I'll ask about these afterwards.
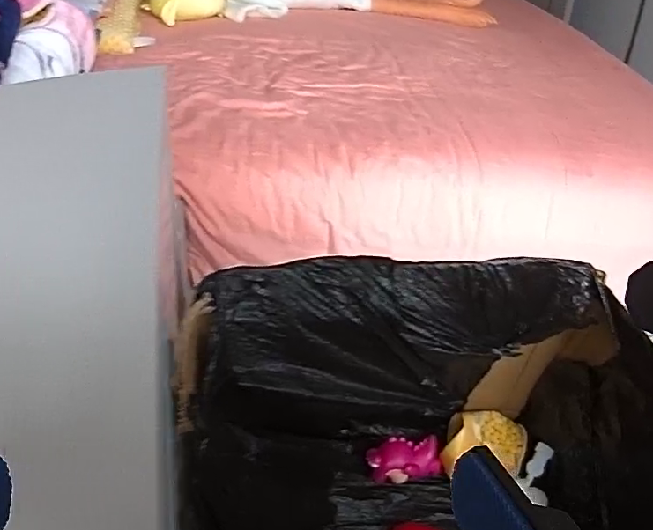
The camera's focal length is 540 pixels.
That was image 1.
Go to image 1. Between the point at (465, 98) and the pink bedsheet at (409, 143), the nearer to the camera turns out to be the pink bedsheet at (409, 143).
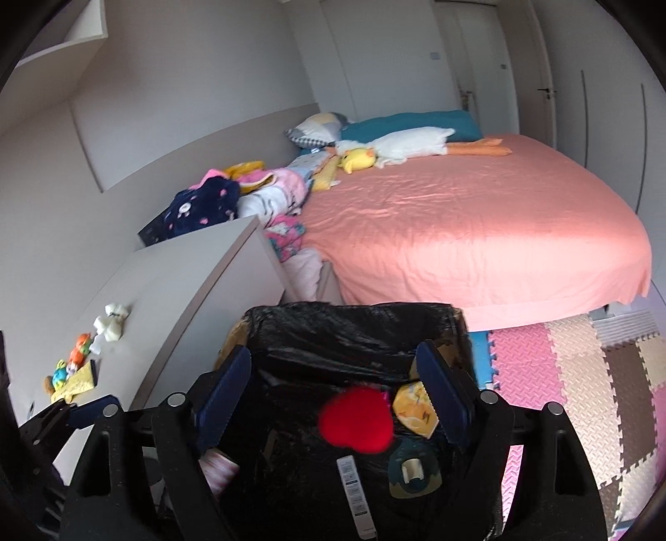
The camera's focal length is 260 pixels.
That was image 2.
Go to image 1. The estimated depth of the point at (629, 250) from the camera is 1061 millimetres.
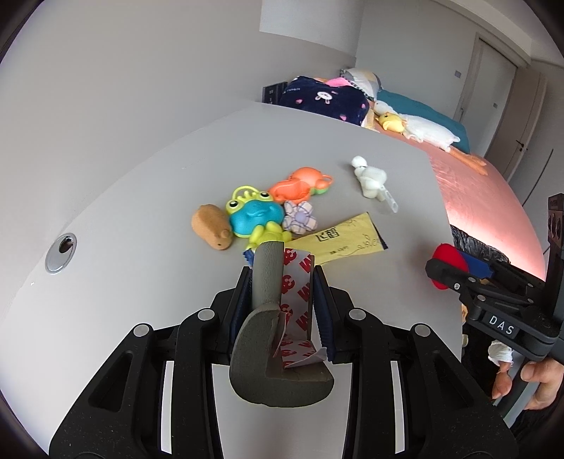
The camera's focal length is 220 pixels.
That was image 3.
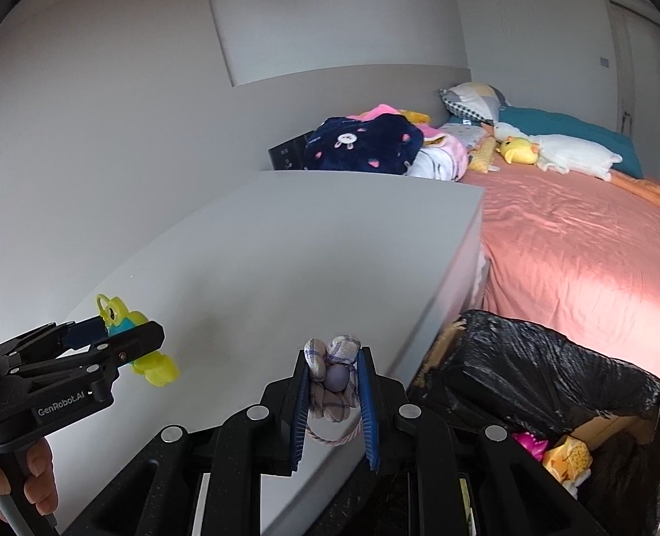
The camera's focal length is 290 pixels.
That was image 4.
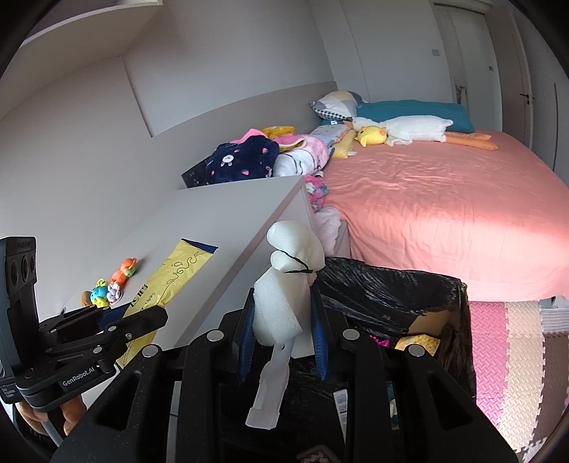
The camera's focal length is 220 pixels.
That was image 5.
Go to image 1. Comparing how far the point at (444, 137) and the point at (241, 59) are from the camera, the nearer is the point at (444, 137).
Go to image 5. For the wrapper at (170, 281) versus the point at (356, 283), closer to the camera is the wrapper at (170, 281).
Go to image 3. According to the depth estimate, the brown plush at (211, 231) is 180 millimetres from the camera.
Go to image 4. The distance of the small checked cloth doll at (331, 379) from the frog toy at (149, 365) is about 128 millimetres.
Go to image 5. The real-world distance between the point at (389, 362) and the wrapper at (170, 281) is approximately 162 millimetres.
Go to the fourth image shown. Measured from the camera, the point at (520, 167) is 1055 millimetres away.
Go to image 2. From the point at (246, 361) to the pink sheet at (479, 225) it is 825 millimetres.
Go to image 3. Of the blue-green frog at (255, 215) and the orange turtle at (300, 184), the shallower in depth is the blue-green frog.
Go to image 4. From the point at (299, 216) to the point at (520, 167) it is 1221 millimetres.
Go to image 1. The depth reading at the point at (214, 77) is 1061 millimetres.
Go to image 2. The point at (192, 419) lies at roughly 65 millimetres from the camera.
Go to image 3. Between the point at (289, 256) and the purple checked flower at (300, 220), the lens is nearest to the point at (289, 256).
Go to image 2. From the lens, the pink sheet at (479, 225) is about 719 millimetres away.
